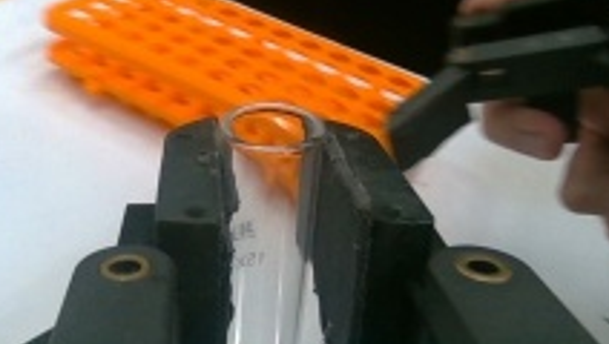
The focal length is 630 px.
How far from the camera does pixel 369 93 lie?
15.91 inches

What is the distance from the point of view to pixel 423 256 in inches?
3.26

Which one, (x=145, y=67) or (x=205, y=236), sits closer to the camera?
(x=205, y=236)

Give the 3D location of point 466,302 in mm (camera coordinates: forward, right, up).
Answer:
(72, 17, -14)

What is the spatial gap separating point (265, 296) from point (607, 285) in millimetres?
341

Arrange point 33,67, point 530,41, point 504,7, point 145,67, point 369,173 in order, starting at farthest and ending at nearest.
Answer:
point 33,67
point 145,67
point 504,7
point 530,41
point 369,173

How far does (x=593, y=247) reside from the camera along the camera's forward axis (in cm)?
41.6

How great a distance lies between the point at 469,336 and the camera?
67 millimetres

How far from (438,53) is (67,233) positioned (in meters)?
0.923

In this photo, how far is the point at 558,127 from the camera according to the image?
0.248 metres

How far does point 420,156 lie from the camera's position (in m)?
0.239

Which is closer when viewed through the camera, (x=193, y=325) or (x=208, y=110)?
(x=193, y=325)

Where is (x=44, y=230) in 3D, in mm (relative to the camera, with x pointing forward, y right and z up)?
(303, -133, -30)

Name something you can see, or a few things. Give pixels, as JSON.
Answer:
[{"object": "clear glass tube", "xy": [259, 293]}]

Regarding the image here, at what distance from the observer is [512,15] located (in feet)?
0.817

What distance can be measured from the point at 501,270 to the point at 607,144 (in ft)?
0.682

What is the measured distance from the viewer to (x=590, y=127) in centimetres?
26.6

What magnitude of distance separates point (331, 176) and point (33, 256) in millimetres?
239
